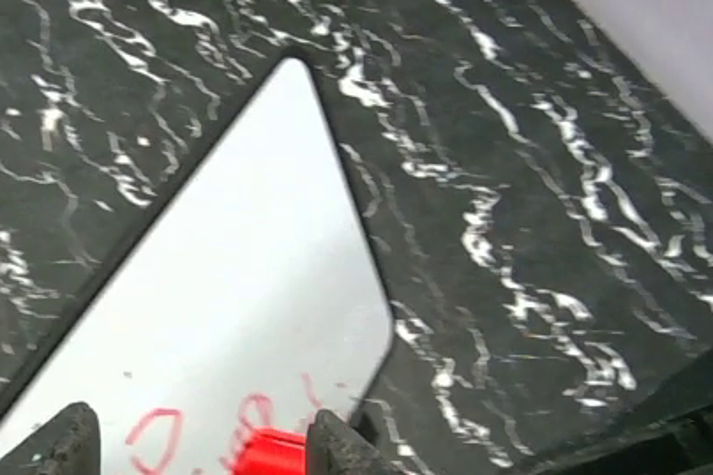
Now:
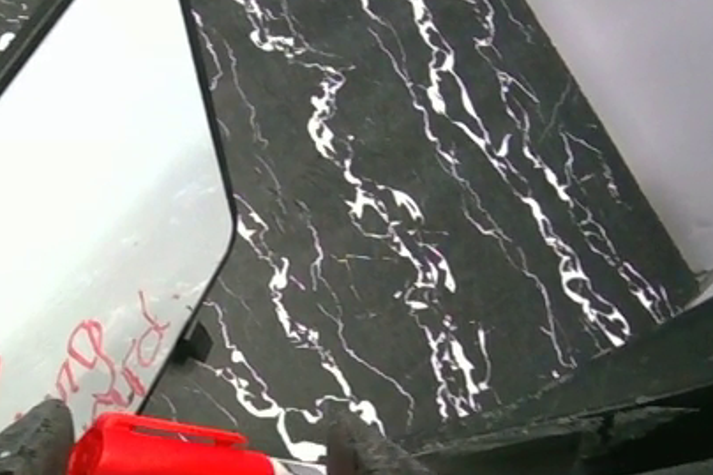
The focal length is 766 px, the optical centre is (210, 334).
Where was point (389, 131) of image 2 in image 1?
[547, 240]
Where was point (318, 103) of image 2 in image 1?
[472, 218]
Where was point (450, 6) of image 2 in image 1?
[600, 124]
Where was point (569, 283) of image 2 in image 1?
out of view
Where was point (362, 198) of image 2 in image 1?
[524, 302]
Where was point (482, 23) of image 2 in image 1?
[635, 137]
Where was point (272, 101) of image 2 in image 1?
[428, 220]
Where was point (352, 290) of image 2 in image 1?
[519, 388]
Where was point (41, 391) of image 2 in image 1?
[216, 448]
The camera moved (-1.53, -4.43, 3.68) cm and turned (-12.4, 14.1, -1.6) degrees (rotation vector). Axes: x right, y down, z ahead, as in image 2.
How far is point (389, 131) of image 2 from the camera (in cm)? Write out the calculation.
In image 1: (547, 240)
Lens distortion: small
Without the rotation = (547, 240) rotated by (12.4, -14.1, 1.6) degrees = (355, 84)
Disparity in y = 84 - 131 = -47 px
Pixels from centre = 84 - 334 = -250 px
Depth = (focal length × move down - pixels from centre × move ahead) / disparity = (766 × (-4.43) - (-250) × 3.68) / (-47) = (-3393.38 - (-920)) / (-47) = -2473.38 / (-47) = 52.6 cm
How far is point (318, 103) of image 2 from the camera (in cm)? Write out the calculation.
In image 1: (472, 218)
Lens distortion: small
Without the rotation = (472, 218) rotated by (12.4, -14.1, 1.6) degrees = (288, 55)
Disparity in y = 55 - 103 = -48 px
Pixels from centre = 55 - 334 = -279 px
Depth = (focal length × move down - pixels from centre × move ahead) / disparity = (766 × (-4.43) - (-279) × 3.68) / (-48) = (-3393.38 - (-1026.72)) / (-48) = -2366.66 / (-48) = 49.3 cm
